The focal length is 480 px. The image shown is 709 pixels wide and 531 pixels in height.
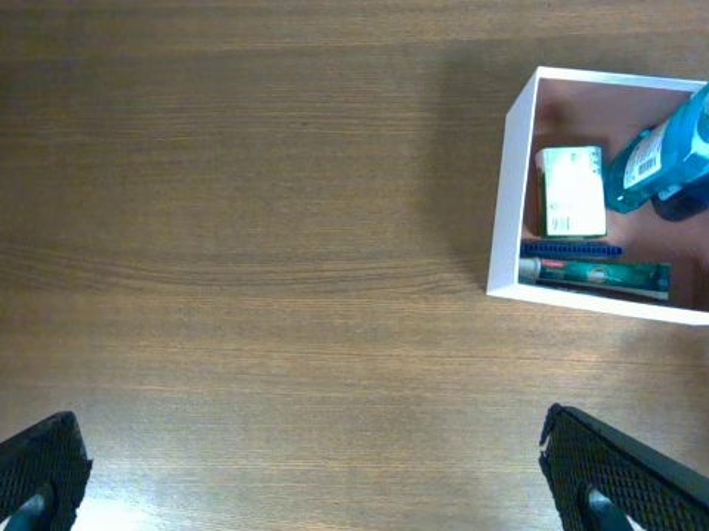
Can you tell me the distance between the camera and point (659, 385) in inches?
18.29

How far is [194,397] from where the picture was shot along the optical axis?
1.563 ft

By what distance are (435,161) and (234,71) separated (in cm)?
24.6

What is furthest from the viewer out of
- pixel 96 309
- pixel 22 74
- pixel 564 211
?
pixel 22 74

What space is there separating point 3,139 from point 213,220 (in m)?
0.28

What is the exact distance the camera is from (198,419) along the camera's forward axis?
0.47 m

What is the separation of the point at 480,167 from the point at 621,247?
15.6cm

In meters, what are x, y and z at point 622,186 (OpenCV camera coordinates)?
(0.244, -0.072, 0.452)

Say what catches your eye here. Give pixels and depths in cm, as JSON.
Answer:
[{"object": "teal tube", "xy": [591, 276], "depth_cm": 46.1}, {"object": "thin blue-edged strip", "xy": [570, 251], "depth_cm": 47.9}]

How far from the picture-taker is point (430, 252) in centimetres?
49.1

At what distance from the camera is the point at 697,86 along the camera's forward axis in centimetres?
42.5

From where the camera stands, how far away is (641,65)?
0.51 m

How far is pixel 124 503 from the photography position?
46.2cm

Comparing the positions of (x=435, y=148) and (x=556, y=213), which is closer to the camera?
(x=556, y=213)

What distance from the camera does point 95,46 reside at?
0.54m

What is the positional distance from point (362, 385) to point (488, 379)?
0.397 ft

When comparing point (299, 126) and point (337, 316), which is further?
point (299, 126)

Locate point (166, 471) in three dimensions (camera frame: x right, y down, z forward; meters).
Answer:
(-0.189, 0.206, 0.466)
